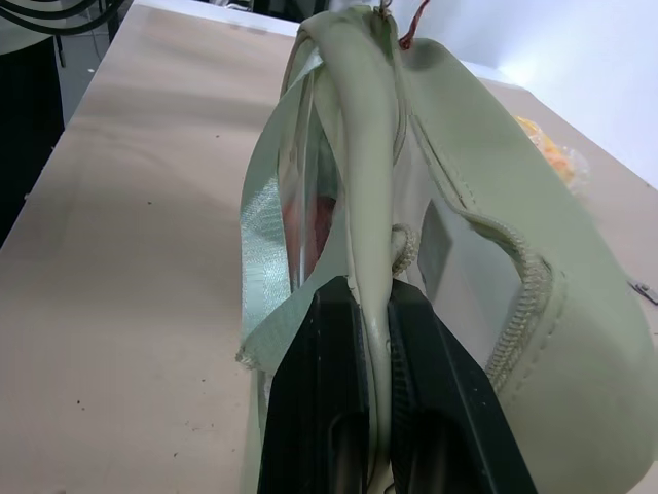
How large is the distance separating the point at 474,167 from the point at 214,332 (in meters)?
0.168

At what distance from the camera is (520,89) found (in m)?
0.839

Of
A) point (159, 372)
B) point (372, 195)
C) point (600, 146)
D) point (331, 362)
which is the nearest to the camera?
point (331, 362)

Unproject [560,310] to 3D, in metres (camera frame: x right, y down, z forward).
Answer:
(0.043, 0.011, 0.073)

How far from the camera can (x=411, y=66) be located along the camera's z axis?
146 mm

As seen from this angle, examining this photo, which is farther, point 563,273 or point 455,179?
point 455,179

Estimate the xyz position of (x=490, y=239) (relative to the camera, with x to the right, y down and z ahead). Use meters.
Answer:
(0.035, -0.002, 0.086)

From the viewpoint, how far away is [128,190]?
29.3 centimetres

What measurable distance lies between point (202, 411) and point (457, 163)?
16.0cm

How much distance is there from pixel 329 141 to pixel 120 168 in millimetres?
237

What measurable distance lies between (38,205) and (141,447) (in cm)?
17.7

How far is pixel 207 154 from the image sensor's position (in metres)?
0.354

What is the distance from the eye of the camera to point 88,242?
0.249 m

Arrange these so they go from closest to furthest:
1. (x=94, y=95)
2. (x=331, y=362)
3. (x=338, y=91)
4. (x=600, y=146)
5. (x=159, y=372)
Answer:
(x=331, y=362), (x=338, y=91), (x=159, y=372), (x=94, y=95), (x=600, y=146)

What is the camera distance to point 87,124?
0.343m

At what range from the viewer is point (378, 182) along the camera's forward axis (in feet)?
0.315

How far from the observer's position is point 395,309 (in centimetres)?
7.3

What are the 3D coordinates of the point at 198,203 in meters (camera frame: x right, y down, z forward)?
(-0.093, -0.032, 0.303)

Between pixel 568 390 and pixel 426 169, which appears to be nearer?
pixel 568 390

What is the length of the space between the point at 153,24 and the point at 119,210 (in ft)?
1.412

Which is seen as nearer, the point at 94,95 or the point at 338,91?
the point at 338,91

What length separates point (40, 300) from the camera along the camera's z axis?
0.213m

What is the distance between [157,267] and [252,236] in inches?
3.51
